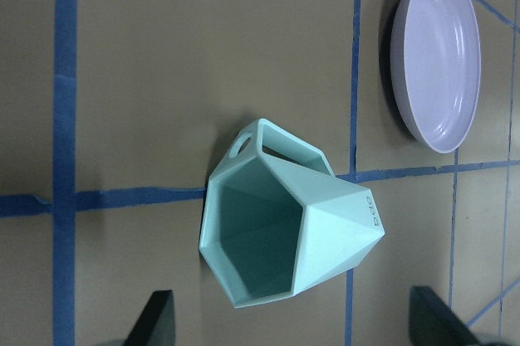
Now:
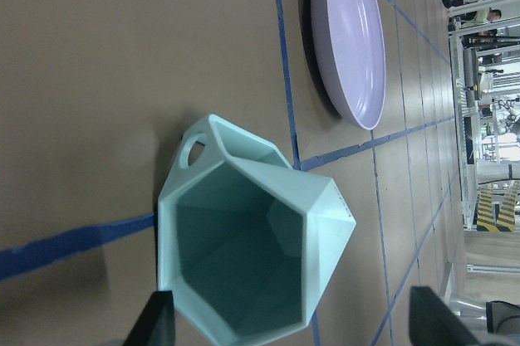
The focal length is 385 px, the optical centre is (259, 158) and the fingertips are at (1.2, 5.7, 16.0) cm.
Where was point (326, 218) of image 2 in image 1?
[335, 217]
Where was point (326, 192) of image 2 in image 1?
[350, 197]
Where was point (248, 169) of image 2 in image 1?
[273, 166]
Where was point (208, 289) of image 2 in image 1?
[238, 258]
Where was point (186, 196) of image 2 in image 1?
[229, 180]
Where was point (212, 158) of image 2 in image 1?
[249, 152]
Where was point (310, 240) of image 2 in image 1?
[307, 230]
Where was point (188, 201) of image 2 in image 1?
[231, 184]
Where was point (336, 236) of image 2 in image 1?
[347, 237]
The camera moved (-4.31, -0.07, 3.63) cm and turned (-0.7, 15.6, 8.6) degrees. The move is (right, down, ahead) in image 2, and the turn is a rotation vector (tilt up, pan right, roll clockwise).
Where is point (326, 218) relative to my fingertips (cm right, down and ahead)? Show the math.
In image 1: (335, 217)
Lens distortion: small
Corrected for the turn = (335, 217) rotated by (0.7, -15.6, -8.6) degrees = (237, 207)
Disparity in x = 237 - 326 = -89 px
Pixels from centre = 237 - 259 = -22 px
Depth = (focal length · move right - pixels from centre · move ahead) / disparity = (385 · (-4.31) - (-22) · 3.63) / (-89) = (-1659.35 - (-79.86)) / (-89) = -1579.49 / (-89) = 17.7 cm
Right of the camera = (x - centre x) · depth / focal length = (326 - 259) · 17.7 / 385 = 3.1 cm
Down from the camera = (y - centre y) · depth / focal length = (218 - 158) · 17.7 / 385 = 2.8 cm
From the fingertips = (right, down, depth) - fingertips = (3.1, 2.8, 17.7) - (1.2, 5.7, 16.0) = (1.9, -2.9, 1.7) cm
Between the fingers? no
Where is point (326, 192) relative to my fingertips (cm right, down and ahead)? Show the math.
In image 1: (350, 197)
Lens distortion: small
Corrected for the turn = (350, 197) rotated by (0.7, -15.6, -8.6) degrees = (248, 185)
Disparity in x = 248 - 326 = -78 px
Pixels from centre = 248 - 259 = -11 px
Depth = (focal length · move right - pixels from centre · move ahead) / disparity = (385 · (-4.31) - (-11) · 3.63) / (-78) = (-1659.35 - (-39.93)) / (-78) = -1619.42 / (-78) = 20.8 cm
Right of the camera = (x - centre x) · depth / focal length = (326 - 259) · 20.8 / 385 = 3.6 cm
Down from the camera = (y - centre y) · depth / focal length = (192 - 158) · 20.8 / 385 = 1.8 cm
From the fingertips = (right, down, depth) - fingertips = (3.6, 1.8, 20.8) - (1.2, 5.7, 16.0) = (2.4, -3.9, 4.8) cm
Between the fingers? no
